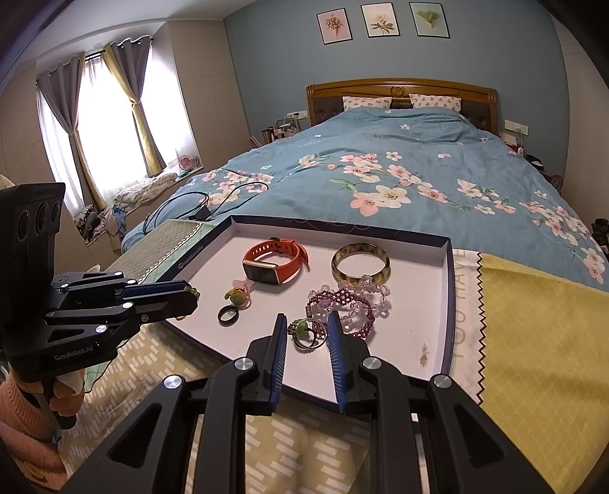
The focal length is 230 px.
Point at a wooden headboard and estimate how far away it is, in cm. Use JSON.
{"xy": [474, 107], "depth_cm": 121.1}
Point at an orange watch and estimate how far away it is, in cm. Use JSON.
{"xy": [261, 271], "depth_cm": 24.2}
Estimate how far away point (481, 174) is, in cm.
64.8
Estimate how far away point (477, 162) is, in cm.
74.0
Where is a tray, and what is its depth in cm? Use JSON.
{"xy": [421, 280], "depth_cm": 21.8}
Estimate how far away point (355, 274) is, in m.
0.240
